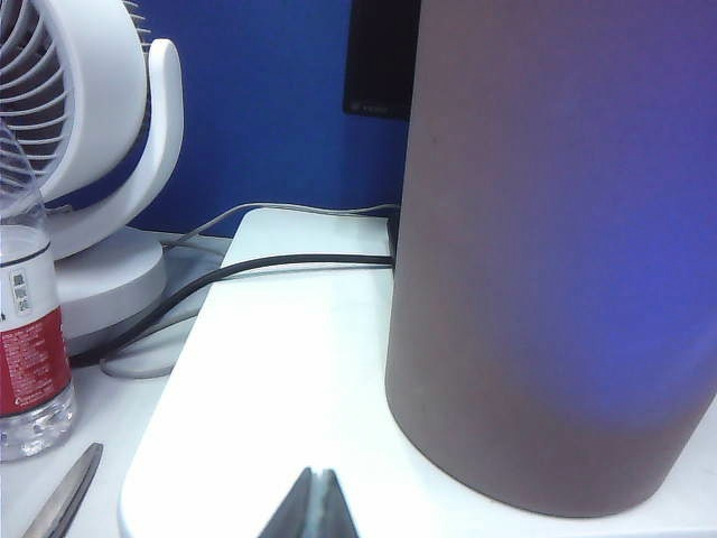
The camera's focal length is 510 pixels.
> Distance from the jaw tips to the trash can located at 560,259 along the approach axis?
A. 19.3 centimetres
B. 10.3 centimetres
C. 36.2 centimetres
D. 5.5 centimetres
B.
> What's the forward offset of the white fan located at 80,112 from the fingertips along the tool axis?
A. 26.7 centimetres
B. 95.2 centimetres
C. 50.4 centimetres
A.
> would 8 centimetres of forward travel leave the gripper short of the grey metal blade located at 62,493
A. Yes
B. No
A.
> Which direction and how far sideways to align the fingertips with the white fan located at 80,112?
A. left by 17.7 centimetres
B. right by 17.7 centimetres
A.
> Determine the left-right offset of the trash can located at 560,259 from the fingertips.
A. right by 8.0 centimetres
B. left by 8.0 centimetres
A.
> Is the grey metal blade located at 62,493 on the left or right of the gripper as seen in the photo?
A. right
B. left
B.
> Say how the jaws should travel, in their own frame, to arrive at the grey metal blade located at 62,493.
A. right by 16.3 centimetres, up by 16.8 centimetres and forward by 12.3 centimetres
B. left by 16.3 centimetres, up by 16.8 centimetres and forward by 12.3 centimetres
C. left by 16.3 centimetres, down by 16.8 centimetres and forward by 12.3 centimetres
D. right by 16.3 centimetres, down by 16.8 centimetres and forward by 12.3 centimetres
C.
